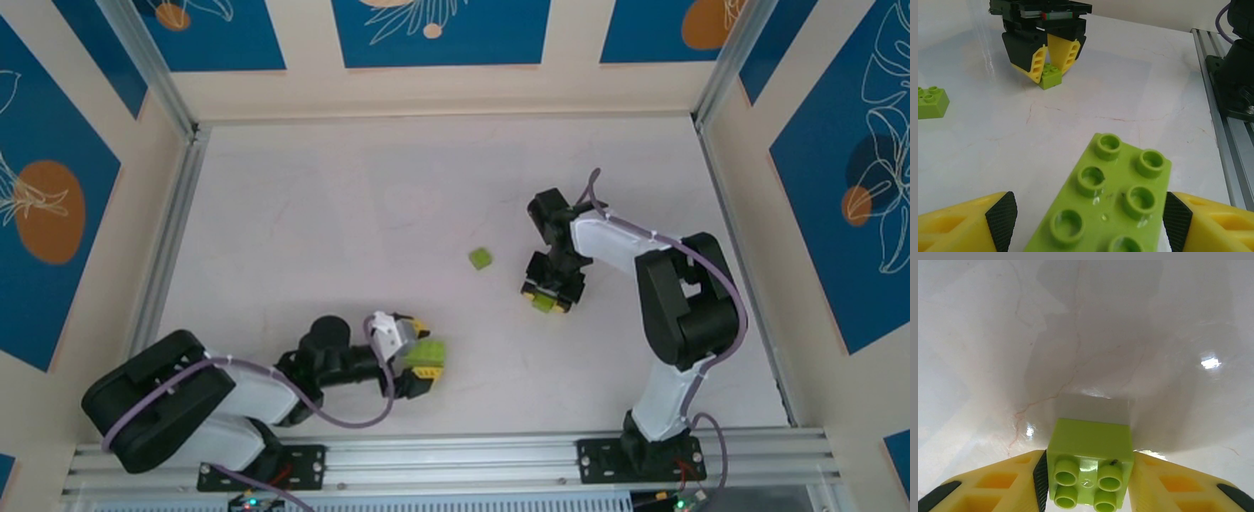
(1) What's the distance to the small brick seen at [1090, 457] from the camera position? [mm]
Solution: Around 74 mm
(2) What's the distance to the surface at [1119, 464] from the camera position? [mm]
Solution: Around 74 mm
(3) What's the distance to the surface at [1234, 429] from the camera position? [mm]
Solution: Around 84 mm
